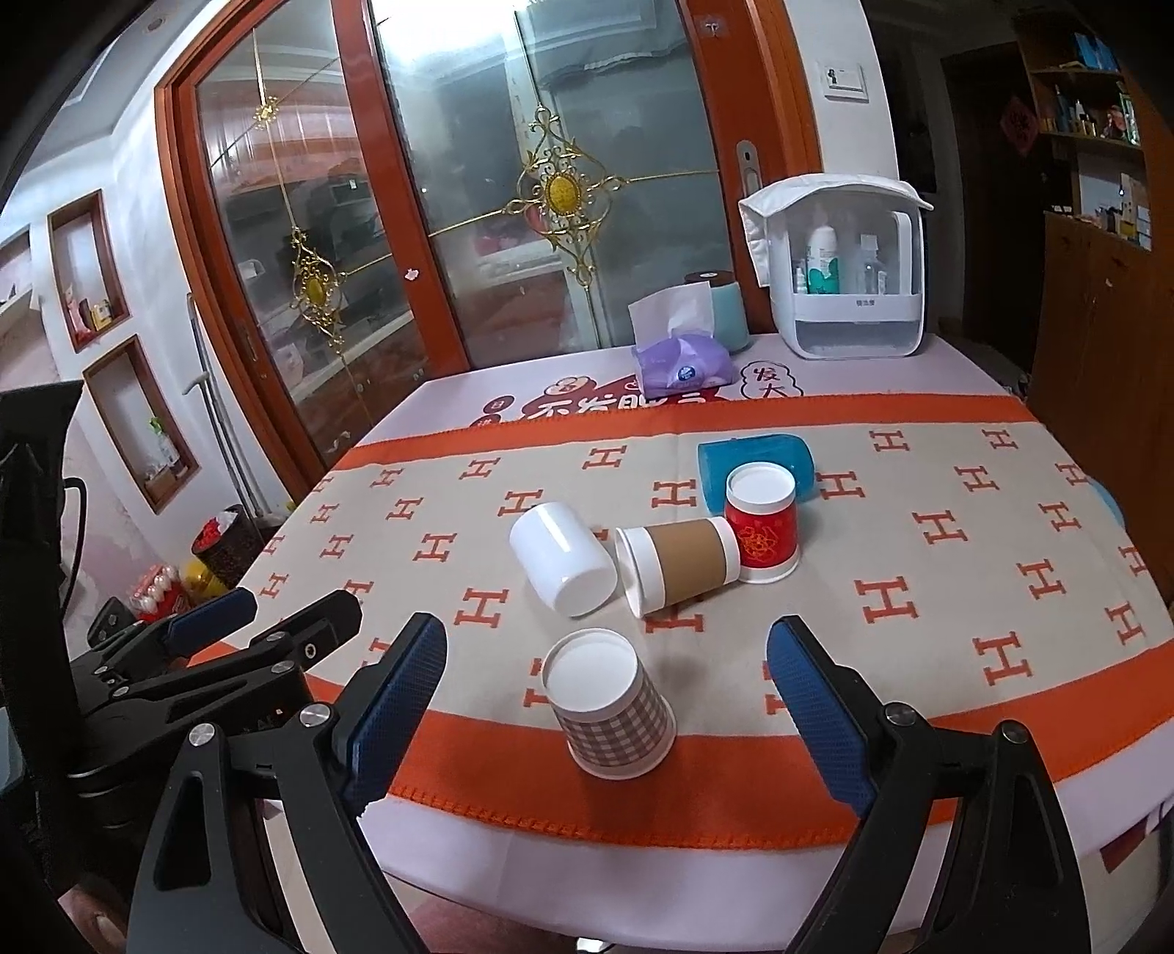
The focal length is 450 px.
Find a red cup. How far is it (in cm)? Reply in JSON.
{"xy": [760, 492], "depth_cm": 32.1}
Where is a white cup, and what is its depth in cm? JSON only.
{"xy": [569, 568], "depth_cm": 33.8}
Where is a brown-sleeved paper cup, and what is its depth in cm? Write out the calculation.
Position in the image: (670, 564)
Endpoints: (673, 523), (684, 599)
Size in the image = √((684 - 673)² + (599 - 523)²) = 77 px
True size ≈ 5.7 cm
Depth = focal length × true size / size in the image = 450 × 5.7 / 77 = 33.3 cm
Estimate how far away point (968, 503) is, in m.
0.35
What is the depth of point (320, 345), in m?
1.12
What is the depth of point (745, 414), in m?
0.56
